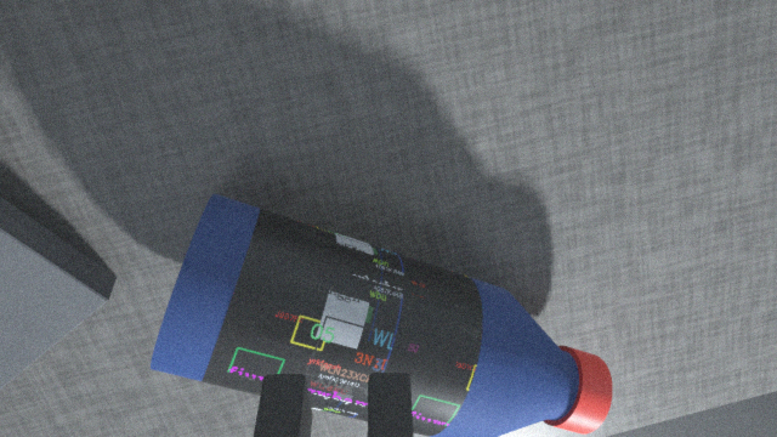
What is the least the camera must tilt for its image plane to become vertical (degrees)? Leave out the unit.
68

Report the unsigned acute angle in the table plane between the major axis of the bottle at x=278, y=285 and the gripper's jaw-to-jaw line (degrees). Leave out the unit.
23

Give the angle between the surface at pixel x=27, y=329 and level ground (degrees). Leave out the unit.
10

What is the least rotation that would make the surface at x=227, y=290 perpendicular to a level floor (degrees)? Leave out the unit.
60

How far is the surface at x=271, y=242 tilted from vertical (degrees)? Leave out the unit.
24

